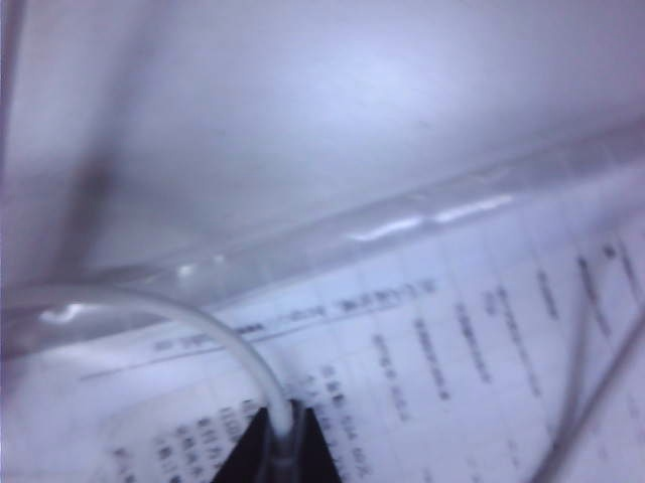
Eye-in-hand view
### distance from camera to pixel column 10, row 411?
9.8 cm

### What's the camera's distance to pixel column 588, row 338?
11.1 cm

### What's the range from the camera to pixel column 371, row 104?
10.1 cm

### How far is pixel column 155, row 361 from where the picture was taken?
9.8 cm

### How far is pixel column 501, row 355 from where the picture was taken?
10.8 cm

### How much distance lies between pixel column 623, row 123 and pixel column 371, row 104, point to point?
6.1 cm

